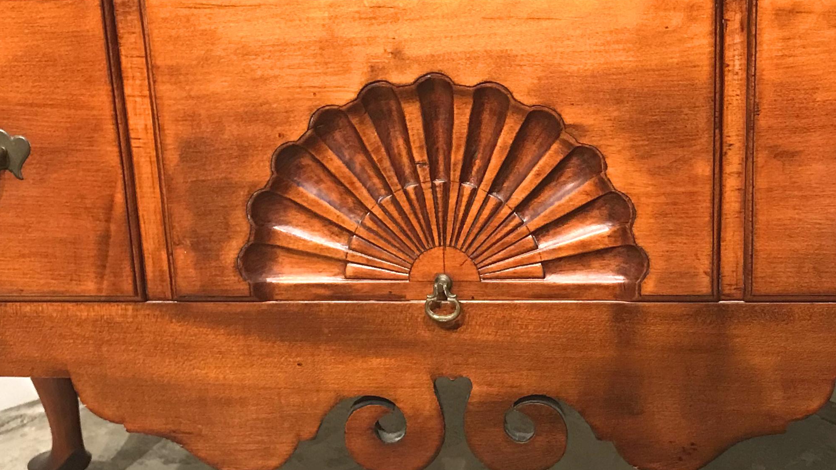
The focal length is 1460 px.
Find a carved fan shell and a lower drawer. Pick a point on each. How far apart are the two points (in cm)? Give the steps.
Carved fan shell: at (440, 199), depth ≈ 97.2 cm
Lower drawer: at (440, 142), depth ≈ 96.3 cm
Gap in the image plane ≈ 3.8 cm
Depth gap = 97.2 − 96.3 = 0.9 cm
Straight-line distance = √(gap in the image plane² + depth gap²) = √(3.8² + 0.9²) = 3.9 cm
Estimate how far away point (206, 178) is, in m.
0.958
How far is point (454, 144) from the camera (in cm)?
96.1
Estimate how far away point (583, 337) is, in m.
0.978
